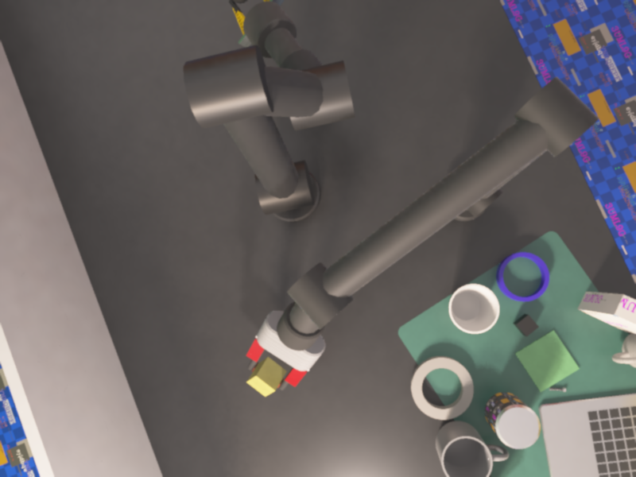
In this image, the depth of the cube near (266, 377) is roughly 99.2 centimeters.
In this image, the depth of the block near (525, 324) is roughly 104.2 centimeters.
In this image, the depth of the tile near (547, 361) is roughly 105.6 centimeters.
In this image, the depth of the surface at (310, 383) is roughly 110.7 centimeters.
In this image, the depth of the surface at (417, 126) is roughly 111.7 centimeters.
In this image, the depth of the surface at (208, 63) is roughly 68.0 centimeters.
In camera coordinates, the surface at (349, 256) has a depth of 75.0 centimeters.
